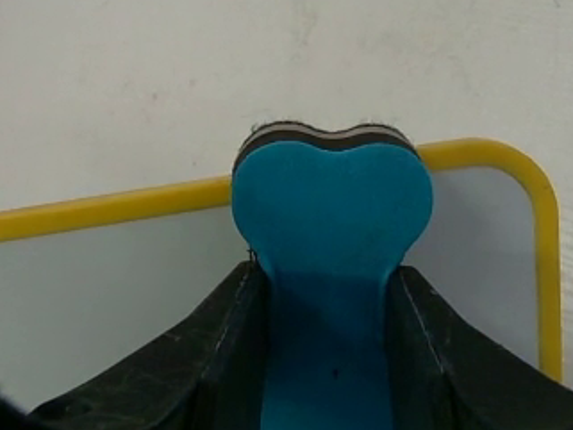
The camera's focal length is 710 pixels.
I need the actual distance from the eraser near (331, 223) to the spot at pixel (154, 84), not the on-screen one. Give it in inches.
Around 12.4 inches

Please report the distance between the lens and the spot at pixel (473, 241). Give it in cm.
Around 16.3 centimeters

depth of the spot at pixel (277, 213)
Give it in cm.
Around 13.5 centimeters

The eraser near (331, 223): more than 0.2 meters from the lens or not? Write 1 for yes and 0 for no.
0

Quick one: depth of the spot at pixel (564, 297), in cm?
Around 25.4 centimeters

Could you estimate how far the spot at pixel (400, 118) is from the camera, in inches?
Around 12.5 inches

